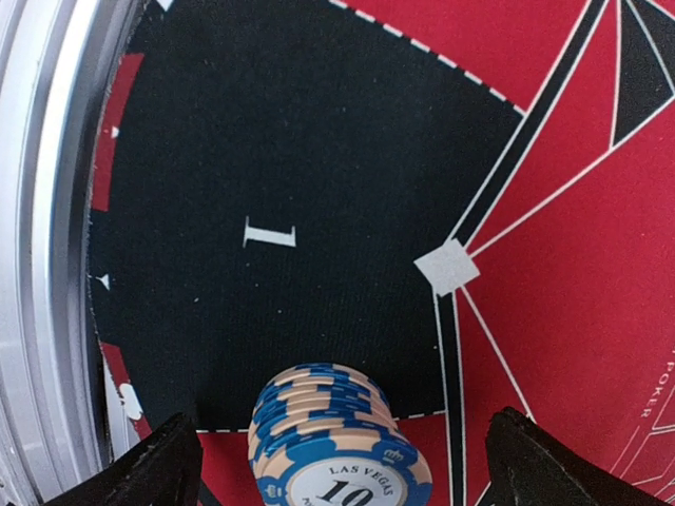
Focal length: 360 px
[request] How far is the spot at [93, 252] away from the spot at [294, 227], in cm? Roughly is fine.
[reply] 6
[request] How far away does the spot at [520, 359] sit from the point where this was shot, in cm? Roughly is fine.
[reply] 9
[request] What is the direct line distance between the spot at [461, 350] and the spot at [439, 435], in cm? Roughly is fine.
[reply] 3
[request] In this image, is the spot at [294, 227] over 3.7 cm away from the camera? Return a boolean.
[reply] true
